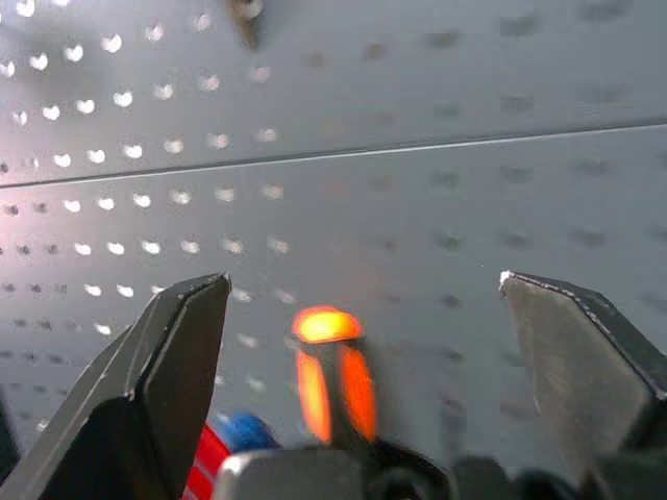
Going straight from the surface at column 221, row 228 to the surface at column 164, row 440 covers 16.6 cm.
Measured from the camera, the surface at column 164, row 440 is 6.7 cm away.
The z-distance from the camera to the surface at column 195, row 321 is 8.1 cm.
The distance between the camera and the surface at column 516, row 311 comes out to 10.1 cm.
